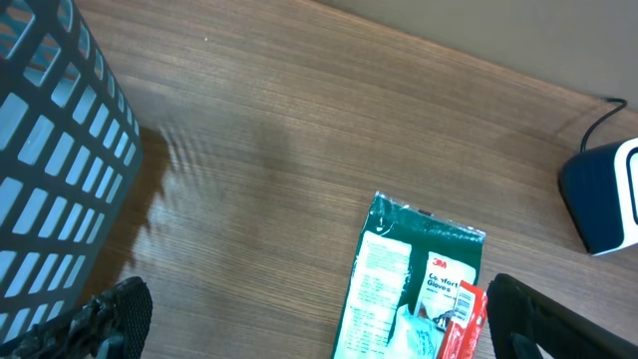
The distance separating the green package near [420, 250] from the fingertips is 27 cm.
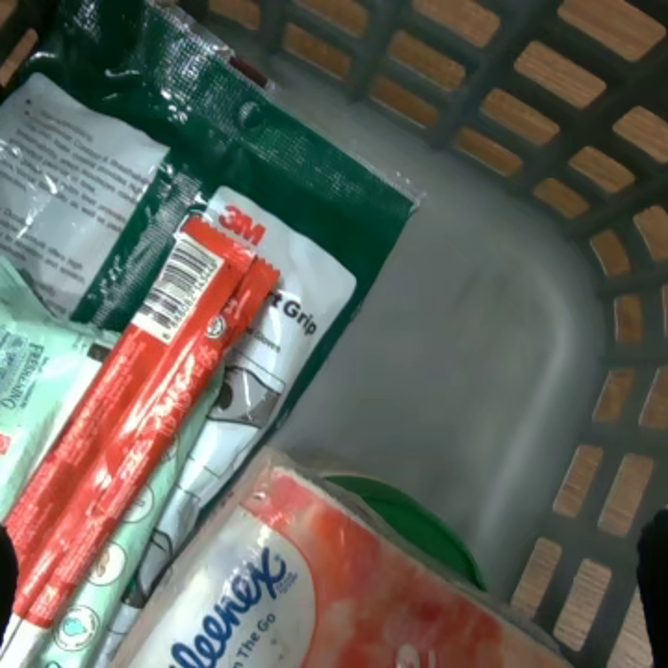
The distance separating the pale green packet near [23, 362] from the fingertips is 12 cm.
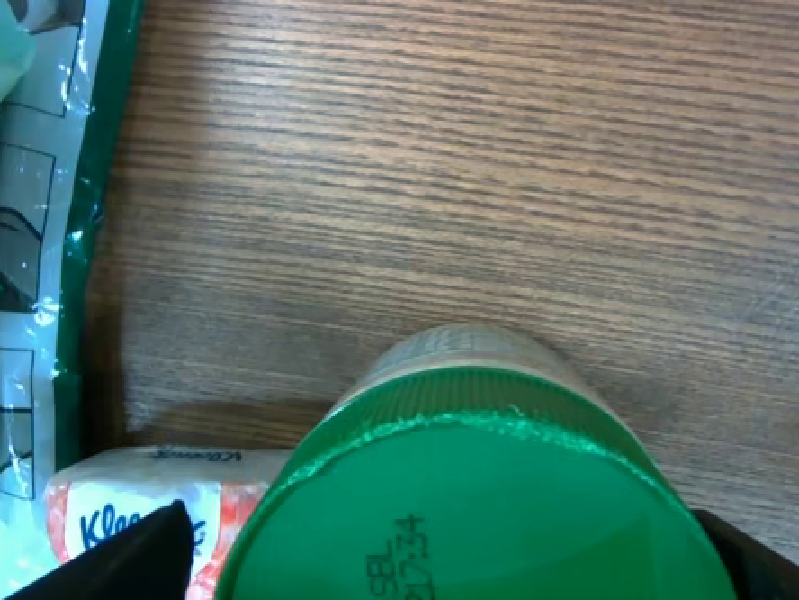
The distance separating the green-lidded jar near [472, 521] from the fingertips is 3 cm.
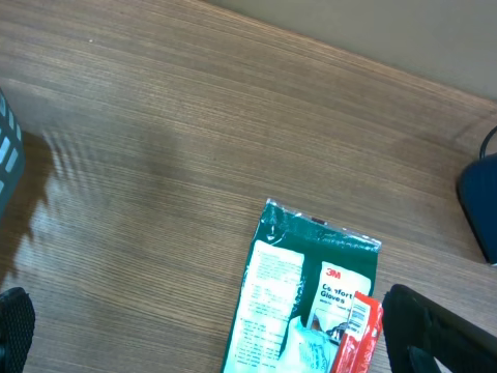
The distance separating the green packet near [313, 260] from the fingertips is 27 cm.
